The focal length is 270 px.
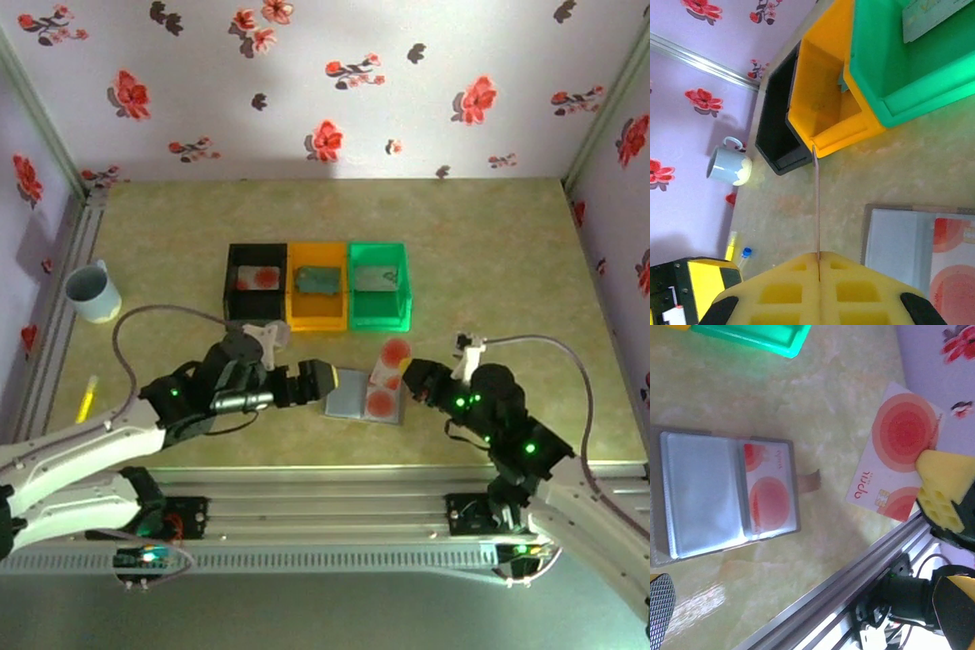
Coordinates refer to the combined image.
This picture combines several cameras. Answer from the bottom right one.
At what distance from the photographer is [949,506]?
19.0cm

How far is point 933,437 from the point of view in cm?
19.6

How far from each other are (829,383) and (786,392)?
97 millimetres

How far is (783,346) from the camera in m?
0.274

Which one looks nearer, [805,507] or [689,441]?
[689,441]

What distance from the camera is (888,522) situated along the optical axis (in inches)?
19.01

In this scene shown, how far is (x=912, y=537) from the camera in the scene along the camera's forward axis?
1.845 ft

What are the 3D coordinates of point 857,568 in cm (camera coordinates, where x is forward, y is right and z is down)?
(39.8, 6.5, 11.8)

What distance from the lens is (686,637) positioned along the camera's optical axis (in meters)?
0.203

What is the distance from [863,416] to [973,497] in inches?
11.93

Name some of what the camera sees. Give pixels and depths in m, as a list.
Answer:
- tucked card (768, 497): 0.268 m

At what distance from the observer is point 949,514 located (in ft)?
0.641

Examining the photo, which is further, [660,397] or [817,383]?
[817,383]

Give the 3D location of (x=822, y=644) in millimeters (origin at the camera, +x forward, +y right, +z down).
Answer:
(321, 12, 186)

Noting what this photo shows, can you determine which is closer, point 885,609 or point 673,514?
point 673,514

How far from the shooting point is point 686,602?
0.206 metres

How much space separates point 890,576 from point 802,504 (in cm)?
21.2

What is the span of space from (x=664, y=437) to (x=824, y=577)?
0.778ft
